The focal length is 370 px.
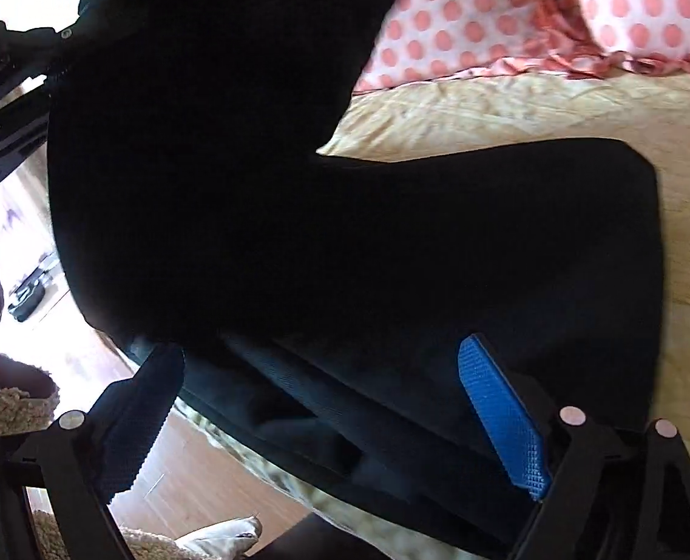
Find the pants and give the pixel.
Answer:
[299, 183]

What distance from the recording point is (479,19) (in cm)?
36.1

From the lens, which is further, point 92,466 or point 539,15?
point 539,15

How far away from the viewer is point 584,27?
1.051 feet

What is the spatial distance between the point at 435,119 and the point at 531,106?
10.4 cm

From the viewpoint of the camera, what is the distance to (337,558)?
289 mm

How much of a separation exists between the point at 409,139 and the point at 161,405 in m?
0.333

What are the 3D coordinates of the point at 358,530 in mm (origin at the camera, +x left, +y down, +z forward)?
(-7, 105, 131)

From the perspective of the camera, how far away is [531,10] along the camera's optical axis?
32.7 centimetres

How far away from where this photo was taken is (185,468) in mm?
1086

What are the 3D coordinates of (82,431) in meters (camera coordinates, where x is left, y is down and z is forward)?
(0.055, 0.035, 0.061)

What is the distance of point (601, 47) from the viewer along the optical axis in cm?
30.3

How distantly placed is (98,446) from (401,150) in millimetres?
333

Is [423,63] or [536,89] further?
[423,63]

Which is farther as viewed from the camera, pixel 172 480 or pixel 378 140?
pixel 172 480

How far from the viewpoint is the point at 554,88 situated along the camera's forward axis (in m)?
0.307

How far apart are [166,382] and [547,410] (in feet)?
0.322

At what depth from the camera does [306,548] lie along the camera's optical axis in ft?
1.035
